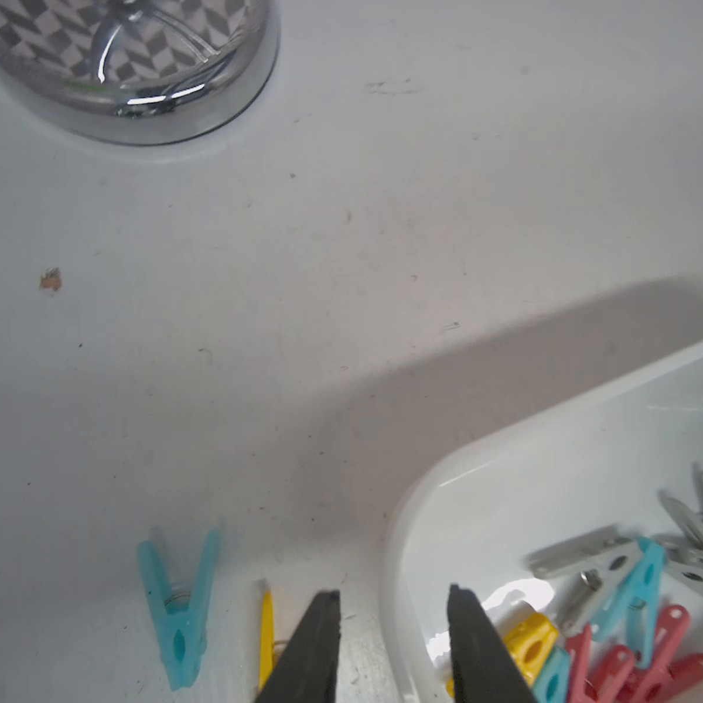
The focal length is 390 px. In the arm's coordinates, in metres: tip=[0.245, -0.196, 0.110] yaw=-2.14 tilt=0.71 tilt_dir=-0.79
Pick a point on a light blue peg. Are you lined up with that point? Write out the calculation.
Light blue peg: at (177, 608)
Where the gripper would land, going straight down: (327, 529)
Offset right in the image ~ -0.063 m
Offset up in the image ~ -0.027 m
Image right, in the arm's axes = (cos(yaw), sin(yaw)) = (cos(-2.14), sin(-2.14)) = (-0.539, -0.842)
Image up, in the arm's axes = (-sin(yaw), cos(yaw)) = (0.842, -0.539)
Move = offset right * image right + offset up * image up = -0.063 * (-0.539, -0.842) + (-0.027) * (0.842, -0.539) = (0.011, 0.068) m
Target = tip + move = (0.245, -0.196) + (0.011, 0.068) = (0.256, -0.128) m
Length of the move = sqrt(0.011**2 + 0.068**2) = 0.069 m
Lined up (within 0.02 m)? 0.069 >= 0.02, so no
